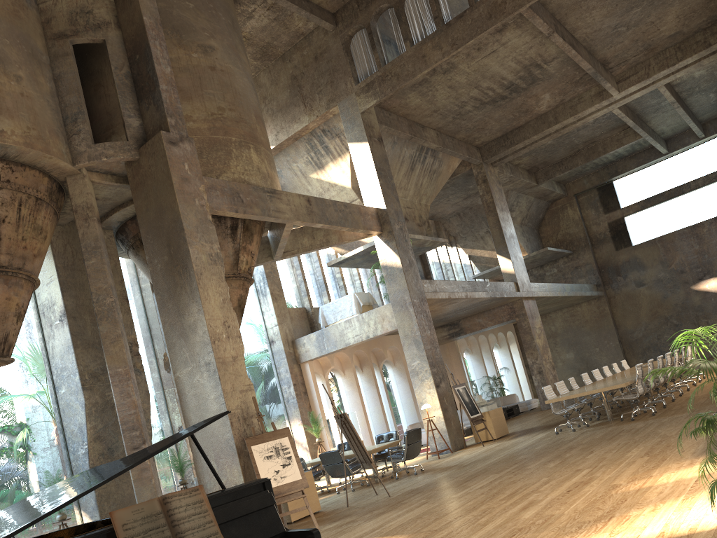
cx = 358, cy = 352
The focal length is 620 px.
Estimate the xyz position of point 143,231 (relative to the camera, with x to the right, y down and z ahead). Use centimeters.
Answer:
(-352, -197, 1006)

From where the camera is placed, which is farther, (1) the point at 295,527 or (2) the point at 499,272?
(2) the point at 499,272

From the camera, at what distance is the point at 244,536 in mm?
2459

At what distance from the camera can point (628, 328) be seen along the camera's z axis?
27.9 metres

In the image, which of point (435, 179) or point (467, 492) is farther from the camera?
point (435, 179)

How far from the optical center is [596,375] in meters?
15.9

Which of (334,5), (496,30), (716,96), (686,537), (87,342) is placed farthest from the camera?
(716,96)

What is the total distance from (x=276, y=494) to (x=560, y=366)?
23.6m

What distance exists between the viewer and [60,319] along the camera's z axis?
11.5m

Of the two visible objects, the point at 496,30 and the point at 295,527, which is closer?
the point at 295,527

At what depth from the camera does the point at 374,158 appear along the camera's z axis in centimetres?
1550

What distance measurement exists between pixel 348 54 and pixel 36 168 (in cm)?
922

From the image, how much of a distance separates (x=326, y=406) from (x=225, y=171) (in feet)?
145

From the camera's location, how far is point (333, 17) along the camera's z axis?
51.9 feet

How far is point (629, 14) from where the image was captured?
50.4 feet

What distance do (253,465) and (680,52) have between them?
17.2 metres

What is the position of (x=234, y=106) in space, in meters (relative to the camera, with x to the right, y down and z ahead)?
(-2.52, -5.00, 12.50)

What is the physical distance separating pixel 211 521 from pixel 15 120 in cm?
871

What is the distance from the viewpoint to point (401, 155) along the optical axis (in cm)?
1892

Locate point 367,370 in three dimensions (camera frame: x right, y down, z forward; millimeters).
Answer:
(290, 619, 20395)

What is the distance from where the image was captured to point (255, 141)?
12.8 meters

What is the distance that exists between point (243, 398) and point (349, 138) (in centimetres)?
907

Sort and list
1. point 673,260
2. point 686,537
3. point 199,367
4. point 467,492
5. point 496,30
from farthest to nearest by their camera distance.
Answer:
point 673,260
point 496,30
point 199,367
point 467,492
point 686,537
